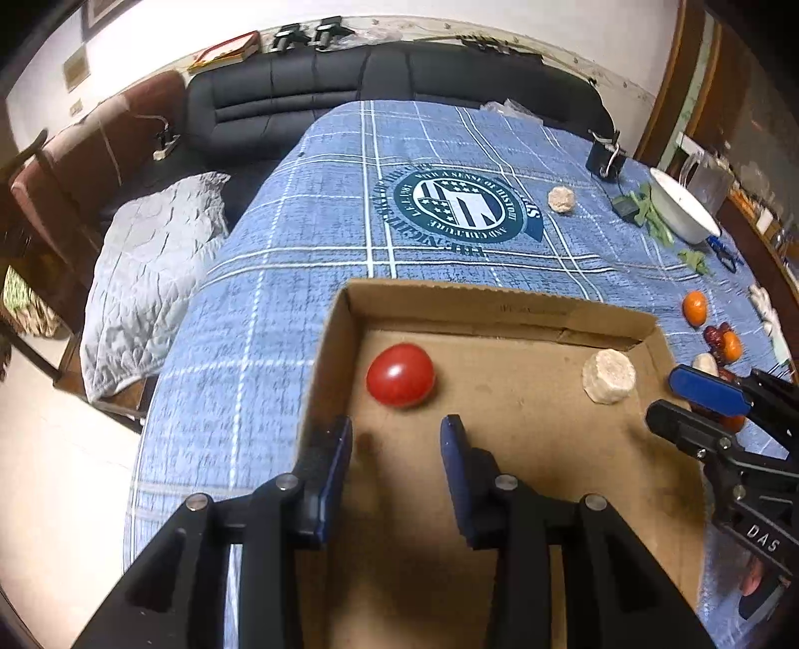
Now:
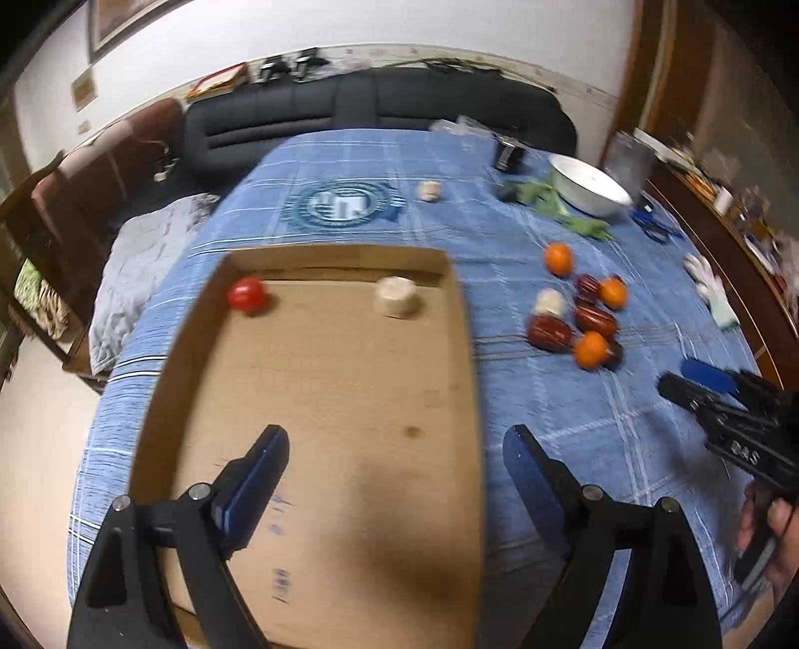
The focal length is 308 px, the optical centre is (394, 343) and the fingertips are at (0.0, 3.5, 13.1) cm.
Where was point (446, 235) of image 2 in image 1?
[600, 268]
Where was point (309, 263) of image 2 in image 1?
[477, 317]
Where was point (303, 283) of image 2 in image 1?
[463, 342]
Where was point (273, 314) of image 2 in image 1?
[449, 405]
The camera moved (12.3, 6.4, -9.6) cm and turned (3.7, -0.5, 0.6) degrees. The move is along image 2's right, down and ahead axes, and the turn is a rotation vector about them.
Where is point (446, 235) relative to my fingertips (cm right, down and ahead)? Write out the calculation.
In image 1: (600, 268)
Lens distortion: too large to triangulate
Depth: about 31.3 cm
Right of the camera: about 5.6 cm
Down from the camera: about -11.7 cm
Offset = (right, down, depth) - fingertips = (5.6, -11.7, 31.3) - (0.0, 3.5, 13.1) = (5.6, -15.2, 18.2) cm
Between the fingers? no
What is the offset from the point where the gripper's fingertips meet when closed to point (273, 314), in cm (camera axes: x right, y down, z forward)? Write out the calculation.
In image 1: (449, 405)
Lens distortion: small
Without the rotation = (449, 405) rotated by (-3.7, 0.5, -0.6) degrees = (453, 426)
Parallax in x = 453 - 273 = 180 px
Pixels from centre = 453 - 394 = 59 px
Depth = (focal length * move right - pixels from centre * move ahead) / parallax = (308 * 12.3 - 59 * (-9.6)) / 180 = (3788.4 - (-566.4)) / 180 = 4354.8 / 180 = 24.2 cm
Right of the camera: about -10.1 cm
Down from the camera: about -2.4 cm
Offset = (right, down, depth) - fingertips = (-10.1, -2.4, 24.2) - (0.0, 3.5, 13.1) = (-10.1, -5.9, 11.1) cm
Between the fingers? no
